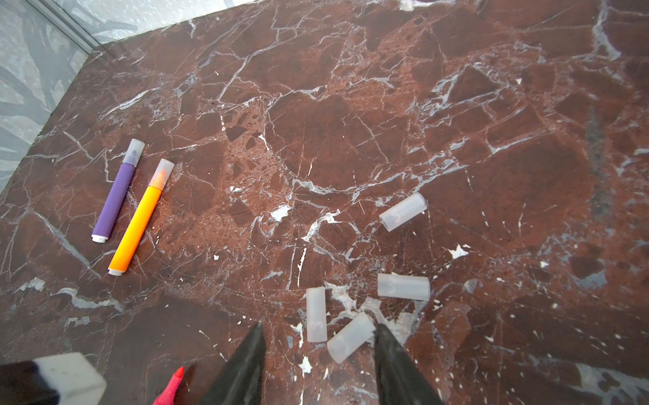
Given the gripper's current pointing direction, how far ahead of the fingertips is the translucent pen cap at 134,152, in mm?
249 millimetres more.
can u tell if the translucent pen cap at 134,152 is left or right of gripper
Looks like left.
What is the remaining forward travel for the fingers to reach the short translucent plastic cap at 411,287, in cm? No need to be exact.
It's 6 centimetres.
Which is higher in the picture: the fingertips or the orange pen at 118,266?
The orange pen at 118,266 is higher in the picture.
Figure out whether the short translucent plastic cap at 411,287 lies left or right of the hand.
Easy: right.
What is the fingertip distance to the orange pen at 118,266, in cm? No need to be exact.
approx 26 centimetres
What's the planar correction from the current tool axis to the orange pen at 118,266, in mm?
To center the orange pen at 118,266 on the tool axis, the gripper moves 217 millimetres to the left and 79 millimetres down.
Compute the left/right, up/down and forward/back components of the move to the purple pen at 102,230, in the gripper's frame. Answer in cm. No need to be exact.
The hand-frame displacement from the fingertips to the purple pen at 102,230 is 26 centimetres to the left, 6 centimetres down and 17 centimetres forward.
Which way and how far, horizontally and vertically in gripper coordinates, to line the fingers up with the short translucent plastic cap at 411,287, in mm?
Move 66 millimetres to the right and 35 millimetres down.
